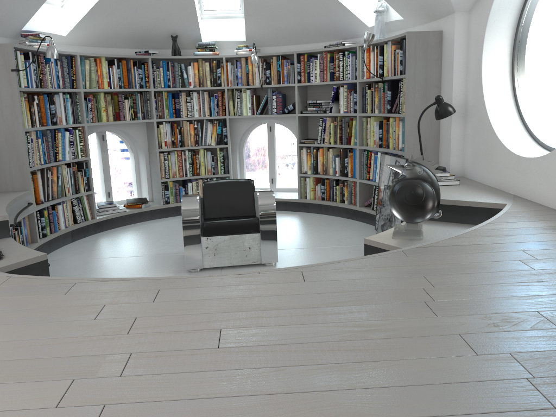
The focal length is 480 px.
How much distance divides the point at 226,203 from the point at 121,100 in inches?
87.2

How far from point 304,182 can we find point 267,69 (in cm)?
153

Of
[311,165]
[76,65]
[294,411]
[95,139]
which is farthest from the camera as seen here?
[95,139]

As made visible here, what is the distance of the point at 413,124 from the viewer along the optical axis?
4.70m

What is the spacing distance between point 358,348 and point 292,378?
255 mm

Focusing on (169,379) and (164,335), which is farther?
(164,335)

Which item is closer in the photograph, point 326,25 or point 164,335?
point 164,335

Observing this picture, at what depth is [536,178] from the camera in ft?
11.0

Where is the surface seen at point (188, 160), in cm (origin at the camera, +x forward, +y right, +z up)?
(637, -119, 44)

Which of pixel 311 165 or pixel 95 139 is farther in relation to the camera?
pixel 95 139

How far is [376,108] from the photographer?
5.35 metres

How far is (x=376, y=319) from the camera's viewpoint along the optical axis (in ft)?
5.53

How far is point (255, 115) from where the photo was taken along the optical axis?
6.30 metres

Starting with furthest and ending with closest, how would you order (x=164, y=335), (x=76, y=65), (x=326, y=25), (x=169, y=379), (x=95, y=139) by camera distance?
(x=95, y=139) → (x=326, y=25) → (x=76, y=65) → (x=164, y=335) → (x=169, y=379)

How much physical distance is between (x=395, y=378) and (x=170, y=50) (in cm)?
583

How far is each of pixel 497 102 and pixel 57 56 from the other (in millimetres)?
3949

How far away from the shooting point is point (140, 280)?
84.4 inches

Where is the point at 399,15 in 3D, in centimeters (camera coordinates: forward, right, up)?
(507, 128, 188)

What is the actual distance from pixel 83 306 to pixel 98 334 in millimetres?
280

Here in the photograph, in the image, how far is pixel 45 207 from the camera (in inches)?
195

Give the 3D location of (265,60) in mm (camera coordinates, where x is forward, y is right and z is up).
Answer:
(6287, -167, 1744)

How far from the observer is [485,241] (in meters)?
2.53

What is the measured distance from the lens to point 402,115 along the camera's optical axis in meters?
4.76
